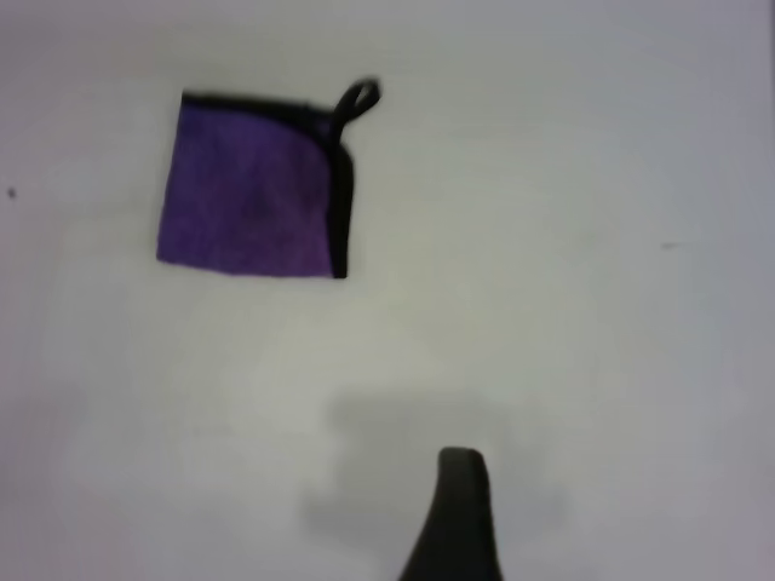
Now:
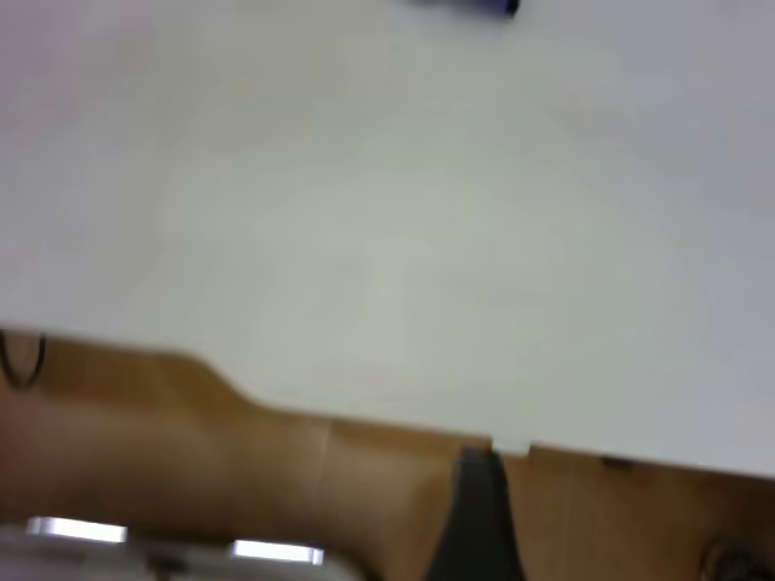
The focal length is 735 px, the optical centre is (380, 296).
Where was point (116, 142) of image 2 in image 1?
out of view
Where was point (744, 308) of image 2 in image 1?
[600, 532]
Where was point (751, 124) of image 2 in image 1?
[605, 350]
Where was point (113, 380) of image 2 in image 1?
out of view
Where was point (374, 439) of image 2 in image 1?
out of view
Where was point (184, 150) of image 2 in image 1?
[49, 394]
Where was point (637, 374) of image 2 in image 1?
out of view
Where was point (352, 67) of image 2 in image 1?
[226, 300]
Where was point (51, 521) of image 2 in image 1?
out of view
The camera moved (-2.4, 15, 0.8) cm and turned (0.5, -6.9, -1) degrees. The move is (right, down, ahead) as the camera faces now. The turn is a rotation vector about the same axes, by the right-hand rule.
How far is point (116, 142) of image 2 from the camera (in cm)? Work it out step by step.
In image 1: out of view, so can't triangulate
Estimated depth ≈ 45.7 cm
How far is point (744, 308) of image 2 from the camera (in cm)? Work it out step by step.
In image 1: (600, 532)
Lens distortion: small
Corrected for the turn = (600, 532) rotated by (-0.5, 6.9, 1) degrees = (697, 555)
Shift in y = 555 − 308 = 247 px
Pixels from centre = 555 − 296 = 259 px
Depth = (focal length × move down − pixels from centre × move ahead) ÷ shift = (735 × 15 − 259 × 0.8) ÷ 247 = (11025 − 207.2) ÷ 247 = 10817.8 ÷ 247 = 43.8 cm
